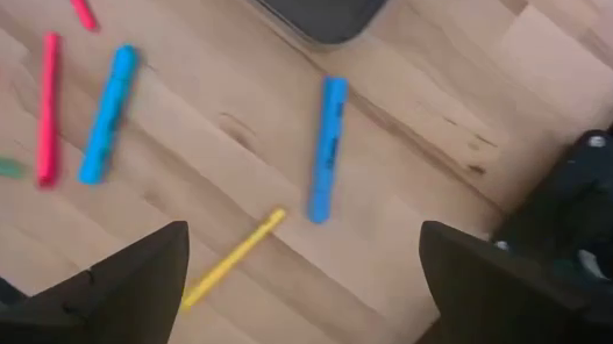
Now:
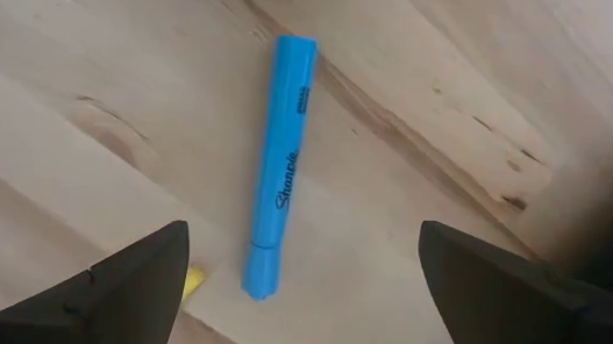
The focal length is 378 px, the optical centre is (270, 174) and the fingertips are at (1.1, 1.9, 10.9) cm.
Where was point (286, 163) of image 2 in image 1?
[331, 143]
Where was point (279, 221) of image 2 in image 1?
[328, 176]
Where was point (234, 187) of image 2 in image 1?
[303, 160]
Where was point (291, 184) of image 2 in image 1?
[334, 154]
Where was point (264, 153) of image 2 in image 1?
[319, 139]
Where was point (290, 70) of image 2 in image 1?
[332, 95]
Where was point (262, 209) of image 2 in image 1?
[318, 170]
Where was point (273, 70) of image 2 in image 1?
[323, 95]
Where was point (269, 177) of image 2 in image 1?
[321, 152]
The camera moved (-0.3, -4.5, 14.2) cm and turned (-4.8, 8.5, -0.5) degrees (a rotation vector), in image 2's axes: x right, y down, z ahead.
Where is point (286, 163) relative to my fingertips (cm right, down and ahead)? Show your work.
Same point in image 1: (331, 143)
Lens distortion: small
With the camera's turn undone = (331, 143) rotated by (4.8, -8.5, 0.5) degrees = (275, 112)
Disparity in y = 112 − 163 = -51 px
Pixels from centre = 112 − 174 = -62 px
Depth = (focal length × move down − pixels from centre × move ahead) ÷ disparity = (378 × (-4.5) − (-62) × 14.2) ÷ (-51) = (-1701 − (-880.4)) ÷ (-51) = -820.6 ÷ (-51) = 16.1 cm
Right of the camera = (x − centre x) × depth ÷ focal length = (286 − 270) × 16.1 ÷ 378 = 0.7 cm
Down from the camera = (y − centre y) × depth ÷ focal length = (163 − 174) × 16.1 ÷ 378 = -0.5 cm
From the fingertips = (right, down, depth) − fingertips = (0.7, -0.5, 16.1) − (1.1, 1.9, 10.9) = (-0.4, -2.4, 5.2) cm
Is that point where the fingertips would close? no
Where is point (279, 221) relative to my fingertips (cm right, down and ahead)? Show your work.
Same point in image 1: (328, 176)
Lens distortion: small
With the camera's turn undone = (328, 176) rotated by (4.8, -8.5, 0.5) degrees = (272, 145)
Disparity in y = 145 − 221 = -76 px
Pixels from centre = 145 − 174 = -29 px
Depth = (focal length × move down − pixels from centre × move ahead) ÷ disparity = (378 × (-4.5) − (-29) × 14.2) ÷ (-76) = (-1701 − (-411.8)) ÷ (-76) = -1289.2 ÷ (-76) = 17.0 cm
Right of the camera = (x − centre x) × depth ÷ focal length = (279 − 270) × 17.0 ÷ 378 = 0.4 cm
Down from the camera = (y − centre y) × depth ÷ focal length = (221 − 174) × 17.0 ÷ 378 = 2.1 cm
From the fingertips = (right, down, depth) − fingertips = (0.4, 2.1, 17.0) − (1.1, 1.9, 10.9) = (-0.7, 0.2, 6.1) cm
Is that point where the fingertips would close? no
